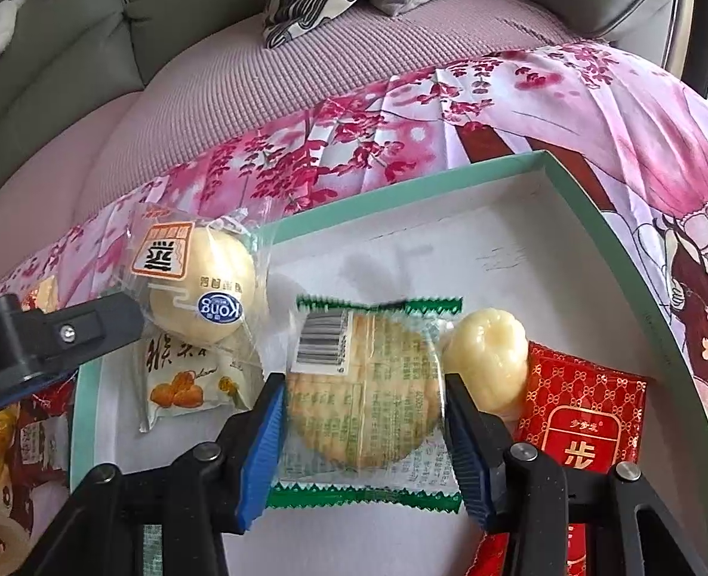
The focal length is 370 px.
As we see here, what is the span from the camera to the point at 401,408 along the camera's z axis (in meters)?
0.10

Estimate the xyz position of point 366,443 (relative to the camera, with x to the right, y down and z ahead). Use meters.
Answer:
(0.004, 0.045, 0.101)

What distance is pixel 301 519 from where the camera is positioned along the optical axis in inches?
5.20

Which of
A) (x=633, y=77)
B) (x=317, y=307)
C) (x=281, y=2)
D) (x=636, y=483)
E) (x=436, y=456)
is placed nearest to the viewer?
(x=636, y=483)

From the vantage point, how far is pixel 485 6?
0.35m

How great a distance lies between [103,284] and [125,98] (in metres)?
0.73

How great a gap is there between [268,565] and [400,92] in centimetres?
33.7

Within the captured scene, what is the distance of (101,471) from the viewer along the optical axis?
0.210ft

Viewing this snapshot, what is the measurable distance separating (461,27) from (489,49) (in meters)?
0.06

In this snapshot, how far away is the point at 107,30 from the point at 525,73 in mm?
972

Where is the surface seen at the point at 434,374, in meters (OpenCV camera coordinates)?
(0.024, 0.026, 0.107)

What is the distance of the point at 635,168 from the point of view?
0.592ft

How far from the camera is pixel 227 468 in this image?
0.243 feet

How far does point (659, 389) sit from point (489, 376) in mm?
83

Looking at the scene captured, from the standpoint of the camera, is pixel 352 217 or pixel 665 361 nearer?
pixel 665 361

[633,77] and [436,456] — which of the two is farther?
[633,77]

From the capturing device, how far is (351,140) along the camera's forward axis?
0.847ft

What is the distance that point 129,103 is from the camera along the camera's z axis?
67.2 cm

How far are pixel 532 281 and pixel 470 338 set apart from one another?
67 mm

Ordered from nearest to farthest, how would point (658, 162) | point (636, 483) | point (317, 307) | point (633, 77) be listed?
point (636, 483) < point (317, 307) < point (658, 162) < point (633, 77)

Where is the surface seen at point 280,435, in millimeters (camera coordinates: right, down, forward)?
(-22, 43, 101)

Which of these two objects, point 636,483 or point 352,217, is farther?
point 352,217

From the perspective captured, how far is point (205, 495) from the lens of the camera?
65mm
